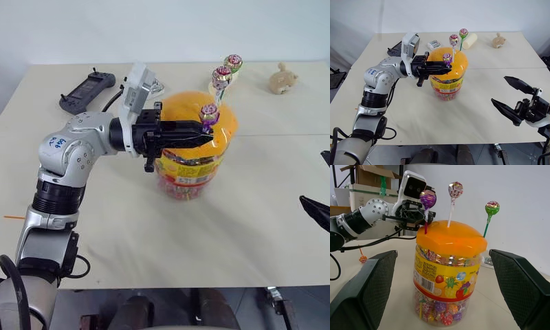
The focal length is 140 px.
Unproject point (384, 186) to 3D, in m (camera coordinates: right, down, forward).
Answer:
(-0.426, -0.477, 1.066)

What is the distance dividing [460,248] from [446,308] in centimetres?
13.2

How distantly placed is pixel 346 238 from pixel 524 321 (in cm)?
37.8

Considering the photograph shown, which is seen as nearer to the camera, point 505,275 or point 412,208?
point 505,275

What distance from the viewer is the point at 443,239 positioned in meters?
0.229

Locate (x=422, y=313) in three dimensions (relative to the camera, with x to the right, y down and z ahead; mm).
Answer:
(-34, 148, 296)

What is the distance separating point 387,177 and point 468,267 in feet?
3.656

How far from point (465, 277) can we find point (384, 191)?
107.2 centimetres

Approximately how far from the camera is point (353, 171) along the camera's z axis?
113.3 centimetres

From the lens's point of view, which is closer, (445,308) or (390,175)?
(445,308)

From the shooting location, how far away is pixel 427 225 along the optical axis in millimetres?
259

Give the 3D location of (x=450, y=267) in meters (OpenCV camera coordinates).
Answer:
(0.021, 0.036, 0.237)

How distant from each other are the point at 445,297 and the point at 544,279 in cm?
21.6

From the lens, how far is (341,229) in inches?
12.37

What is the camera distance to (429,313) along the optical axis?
0.932 ft

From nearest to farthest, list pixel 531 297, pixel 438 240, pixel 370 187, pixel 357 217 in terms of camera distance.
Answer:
pixel 531 297 < pixel 438 240 < pixel 357 217 < pixel 370 187

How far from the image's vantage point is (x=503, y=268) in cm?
8.4

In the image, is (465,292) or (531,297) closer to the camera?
(531,297)

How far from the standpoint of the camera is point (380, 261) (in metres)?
0.074

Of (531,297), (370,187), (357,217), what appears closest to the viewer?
(531,297)

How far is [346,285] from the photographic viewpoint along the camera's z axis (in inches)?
2.35

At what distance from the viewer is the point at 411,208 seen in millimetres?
286

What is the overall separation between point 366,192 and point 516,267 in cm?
117.4
